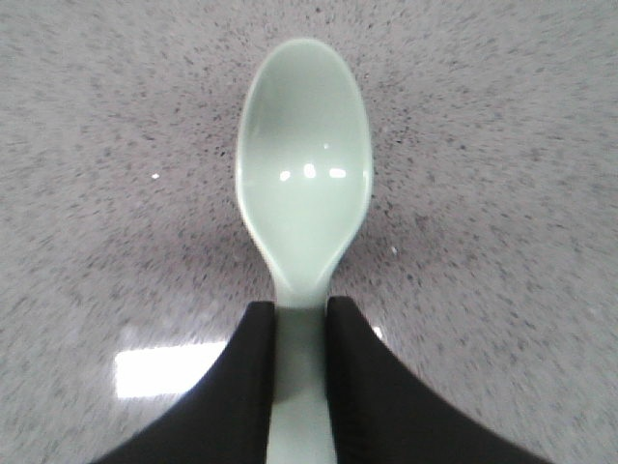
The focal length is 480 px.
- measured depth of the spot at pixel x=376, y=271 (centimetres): 27.1
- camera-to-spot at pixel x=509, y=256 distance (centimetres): 27.4
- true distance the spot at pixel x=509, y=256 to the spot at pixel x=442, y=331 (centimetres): 5.7
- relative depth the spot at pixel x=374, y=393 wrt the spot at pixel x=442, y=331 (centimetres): -19.2
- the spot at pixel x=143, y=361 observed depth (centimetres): 26.2
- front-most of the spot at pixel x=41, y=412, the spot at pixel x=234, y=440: spot at pixel x=234, y=440
